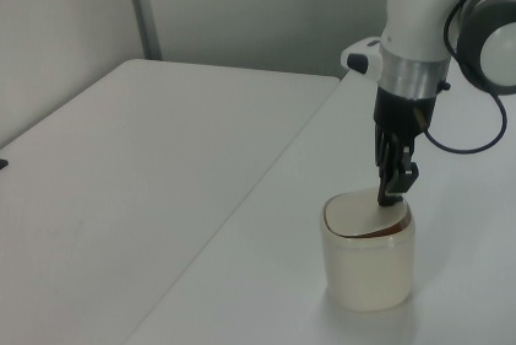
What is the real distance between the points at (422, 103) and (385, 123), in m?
0.052
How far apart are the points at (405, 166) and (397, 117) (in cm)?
6.3
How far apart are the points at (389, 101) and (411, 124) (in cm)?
4.0
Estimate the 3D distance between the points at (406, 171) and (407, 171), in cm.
0.2
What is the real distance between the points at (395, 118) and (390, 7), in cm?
13.3
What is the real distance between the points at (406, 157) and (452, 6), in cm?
19.5
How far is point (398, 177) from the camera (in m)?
0.942
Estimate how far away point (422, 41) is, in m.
0.850
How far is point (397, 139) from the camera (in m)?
0.945
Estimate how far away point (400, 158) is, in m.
0.953
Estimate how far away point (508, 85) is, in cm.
78.2
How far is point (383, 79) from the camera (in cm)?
89.7
